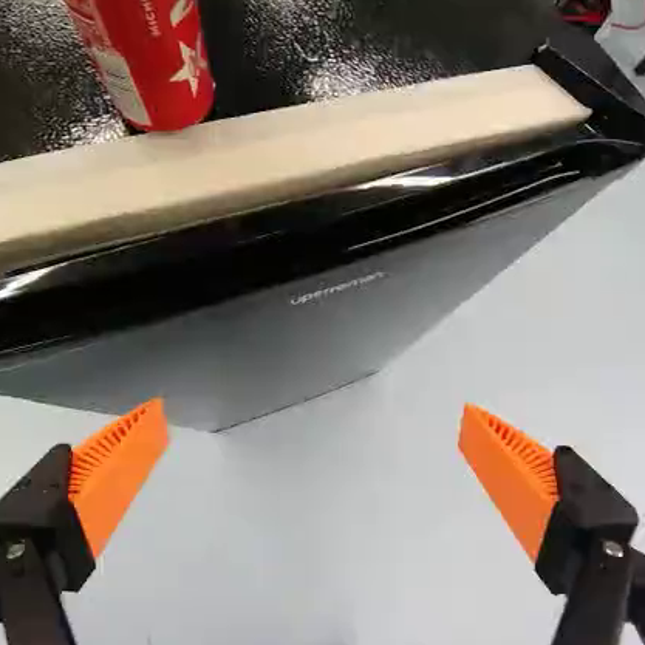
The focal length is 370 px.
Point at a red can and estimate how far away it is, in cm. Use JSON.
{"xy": [141, 37], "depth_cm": 16.8}
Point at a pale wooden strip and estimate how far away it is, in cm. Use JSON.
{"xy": [228, 169], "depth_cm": 21.3}
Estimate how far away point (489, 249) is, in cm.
32.4
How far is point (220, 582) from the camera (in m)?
0.809
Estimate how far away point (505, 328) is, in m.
1.098
